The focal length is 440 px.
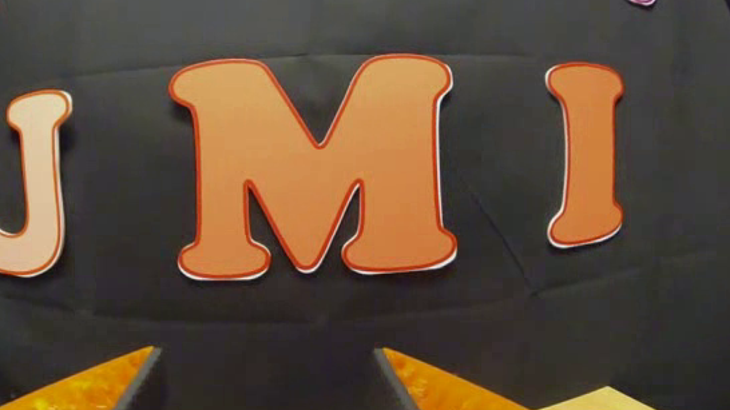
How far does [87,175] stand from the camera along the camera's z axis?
0.53 m

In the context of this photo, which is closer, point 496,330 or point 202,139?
point 202,139

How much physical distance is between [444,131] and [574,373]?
58.9cm

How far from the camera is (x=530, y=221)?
625mm

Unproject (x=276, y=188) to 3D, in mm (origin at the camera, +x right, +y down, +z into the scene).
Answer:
(-119, -24, 565)

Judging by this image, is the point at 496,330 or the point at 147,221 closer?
the point at 147,221

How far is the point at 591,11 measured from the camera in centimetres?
61.7

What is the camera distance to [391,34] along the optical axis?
22.67 inches

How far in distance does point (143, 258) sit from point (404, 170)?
1.307 feet

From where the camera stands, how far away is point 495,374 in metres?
0.66

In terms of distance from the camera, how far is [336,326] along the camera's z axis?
614 mm

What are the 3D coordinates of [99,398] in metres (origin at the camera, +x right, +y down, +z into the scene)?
(-0.073, 0.068, 0.097)

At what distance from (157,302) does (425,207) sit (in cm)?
42.0

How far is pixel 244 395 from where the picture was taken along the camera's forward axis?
0.62 m

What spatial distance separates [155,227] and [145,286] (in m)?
0.10

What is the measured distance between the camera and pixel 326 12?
1.864 ft

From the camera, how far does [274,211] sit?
22.39 inches

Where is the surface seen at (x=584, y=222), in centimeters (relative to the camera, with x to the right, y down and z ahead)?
(36.2, 3.8, 63.4)

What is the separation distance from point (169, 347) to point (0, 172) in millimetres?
435

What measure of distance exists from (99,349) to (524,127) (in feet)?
2.55
